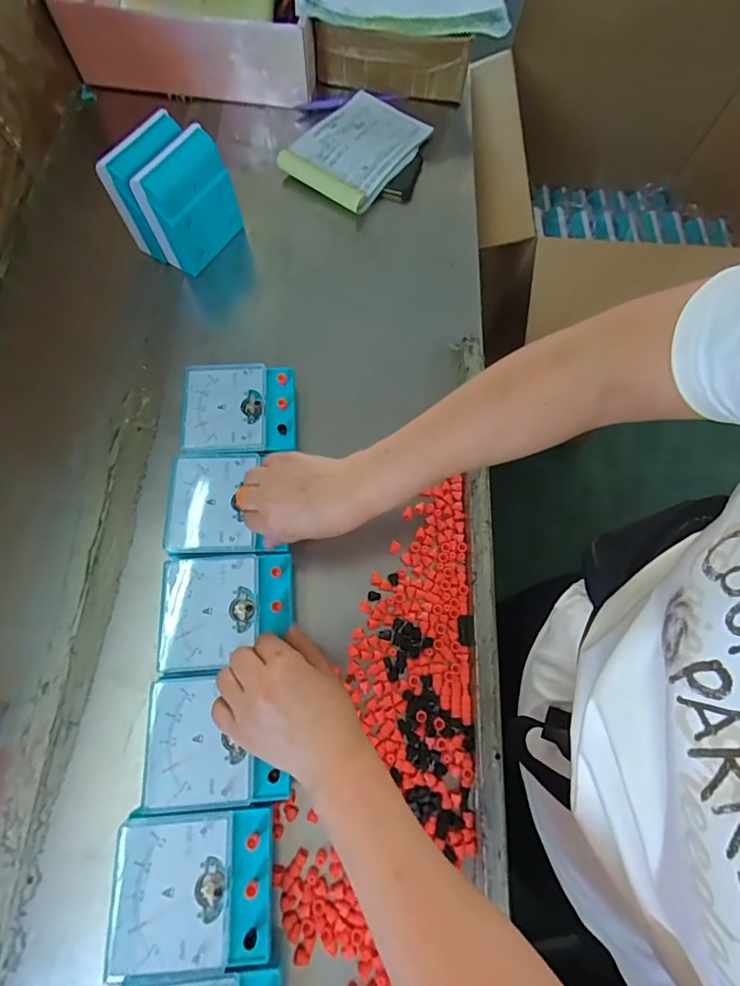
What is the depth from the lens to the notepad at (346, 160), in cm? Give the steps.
Edges: (390, 104), (313, 190)
True span across the line of sight ≈ 16.1 cm
Span in the image = √((390 − 313)² + (190 − 104)²) = 115 px
Focal length ≈ 470 px
Depth = focal length × true span / span in the image = 470 × 16.1 / 115 = 65.8 cm
